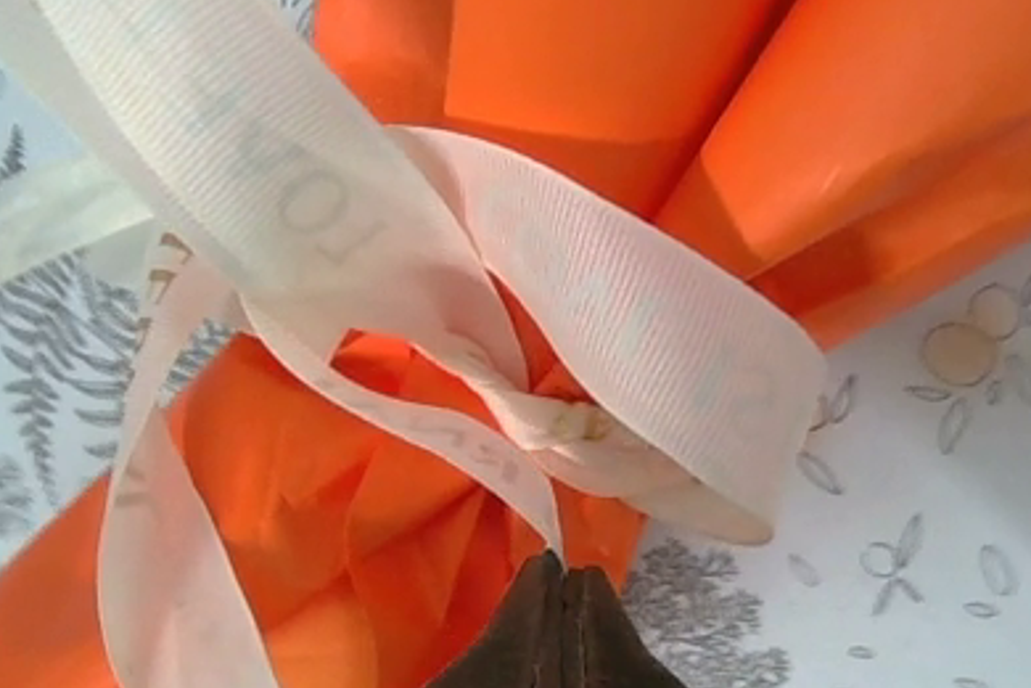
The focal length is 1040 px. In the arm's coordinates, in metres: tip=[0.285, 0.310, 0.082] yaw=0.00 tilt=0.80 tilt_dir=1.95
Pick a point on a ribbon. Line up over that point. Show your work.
Ribbon: at (241, 183)
Where the gripper would land: (692, 501)
Gap right in the picture ≈ -0.030 m
Gap up in the picture ≈ 0.054 m
Picture right, in the arm's axes = (cos(yaw), sin(yaw)) = (cos(0.00), sin(0.00)) = (1.000, 0.000)
Picture up, in the arm's axes = (-sin(yaw), cos(yaw)) = (0.000, 1.000)
Move = gap right * picture right + gap up * picture up = -0.030 * (1.000, 0.000) + 0.054 * (0.000, 1.000) = (-0.030, 0.054) m
New position = tip + move = (0.285, 0.310) + (-0.030, 0.054) = (0.255, 0.364) m
Length of the move = sqrt((-0.030)^2 + 0.054^2) = 0.062 m
Lined up to begin with (within 0.02 m)? 0.062 >= 0.02, so no
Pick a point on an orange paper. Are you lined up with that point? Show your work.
Orange paper: at (852, 51)
Where the gripper would land: (692, 501)
Gap right in the picture ≈ 0.038 m
Gap up in the picture ≈ 0.068 m
Picture right, in the arm's axes = (cos(yaw), sin(yaw)) = (cos(0.00), sin(0.00)) = (1.000, 0.000)
Picture up, in the arm's axes = (-sin(yaw), cos(yaw)) = (0.000, 1.000)
Move = gap right * picture right + gap up * picture up = 0.038 * (1.000, 0.000) + 0.068 * (0.000, 1.000) = (0.038, 0.068) m
New position = tip + move = (0.285, 0.310) + (0.038, 0.068) = (0.323, 0.378) m
Length of the move = sqrt(0.038^2 + 0.068^2) = 0.078 m
Lined up (within 0.02 m)? 0.078 >= 0.02, so no
